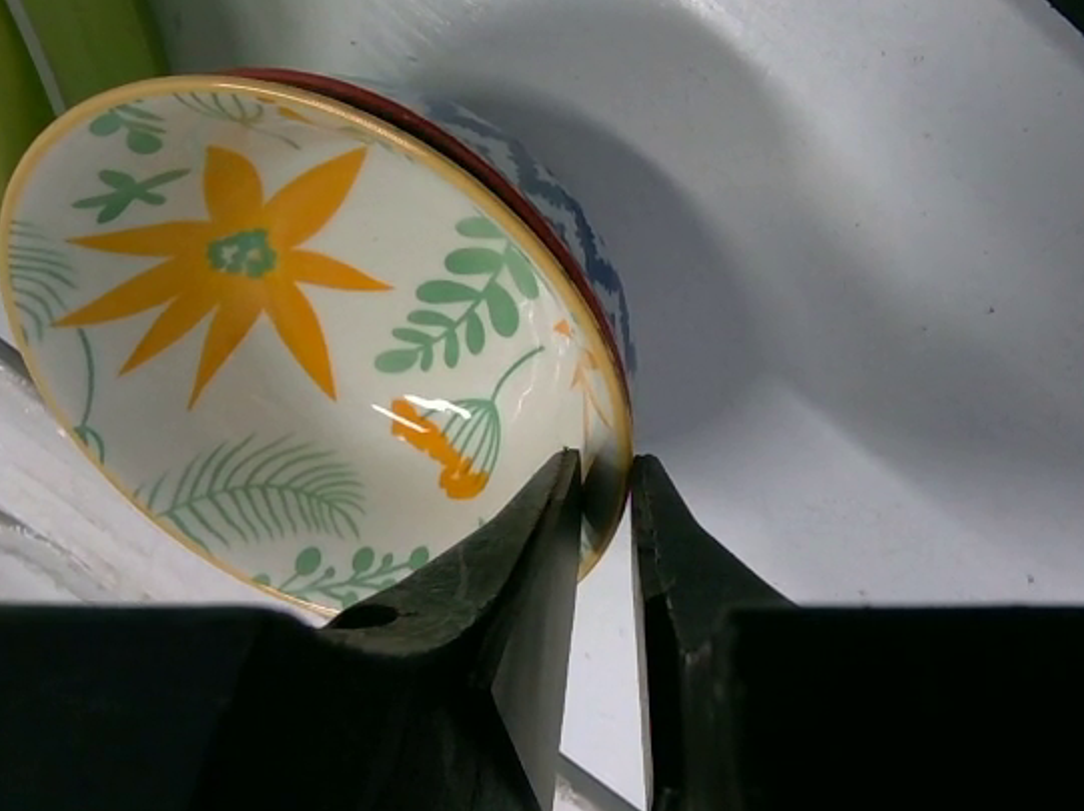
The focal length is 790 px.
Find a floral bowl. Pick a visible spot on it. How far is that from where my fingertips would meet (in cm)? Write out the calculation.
Where the fingertips would meet: pixel (605, 470), depth ≈ 14.9 cm
Floral bowl: pixel (285, 321), depth ≈ 18.8 cm
Ahead = object depth − fingertip depth = 18.8 − 14.9 = 3.9 cm
Right of the fingertips ≈ -7.8 cm
Down from the fingertips ≈ -3.1 cm
Distance = √(ahead² + right² + down²) = √(3.9² + (-7.8)² + (-3.1)²) = 9.3 cm
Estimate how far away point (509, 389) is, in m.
0.20
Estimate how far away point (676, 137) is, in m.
0.16
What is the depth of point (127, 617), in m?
0.03
